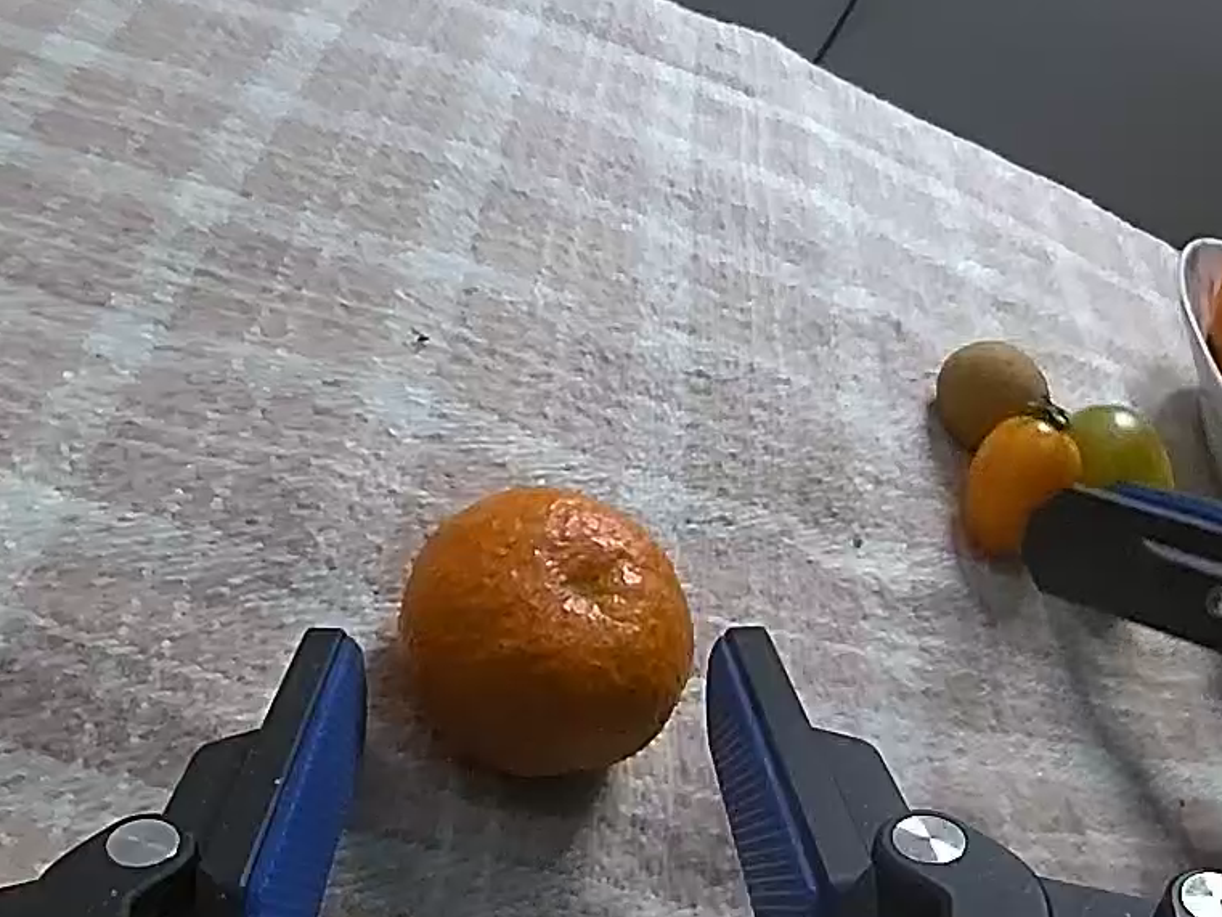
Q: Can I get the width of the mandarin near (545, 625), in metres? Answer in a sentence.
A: The width across the mandarin near (545, 625) works out to 0.04 m.
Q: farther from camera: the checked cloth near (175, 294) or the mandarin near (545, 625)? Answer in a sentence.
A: Comparing the checked cloth near (175, 294) with the mandarin near (545, 625), the object at greater depth is the checked cloth.
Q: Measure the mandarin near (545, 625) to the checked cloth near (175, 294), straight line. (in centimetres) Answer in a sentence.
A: The mandarin near (545, 625) and the checked cloth near (175, 294) are 10 cm apart.
